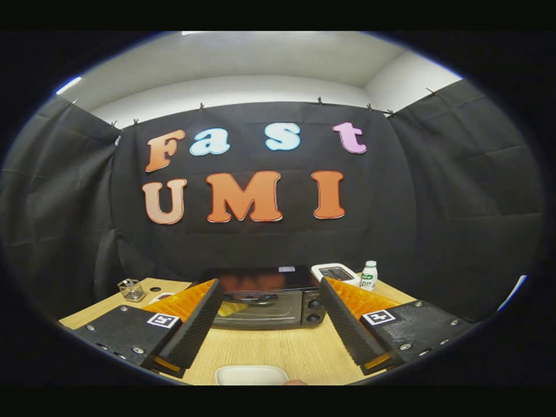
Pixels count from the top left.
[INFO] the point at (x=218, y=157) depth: 0.92 metres
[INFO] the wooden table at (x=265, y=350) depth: 0.36 metres
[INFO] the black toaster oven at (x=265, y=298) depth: 0.43 metres
